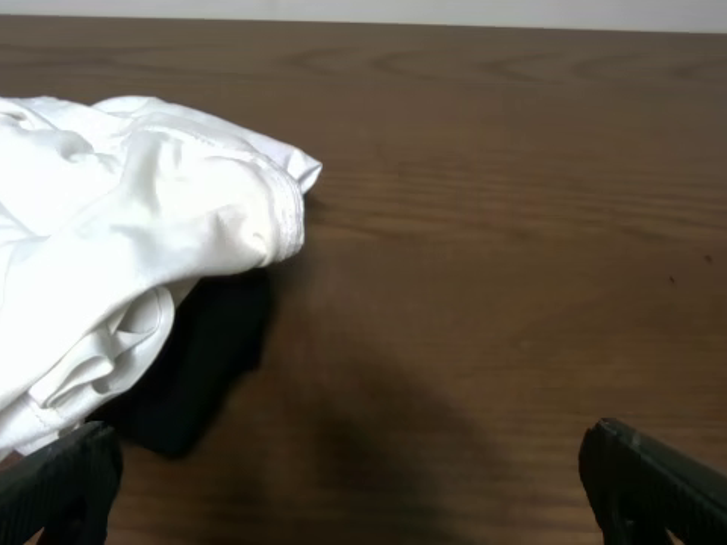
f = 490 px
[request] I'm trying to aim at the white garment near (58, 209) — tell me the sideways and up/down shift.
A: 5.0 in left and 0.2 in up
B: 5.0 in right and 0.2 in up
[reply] A
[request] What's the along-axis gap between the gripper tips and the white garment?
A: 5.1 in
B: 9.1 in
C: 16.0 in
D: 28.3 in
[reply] A
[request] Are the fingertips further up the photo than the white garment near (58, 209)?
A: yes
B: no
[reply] B
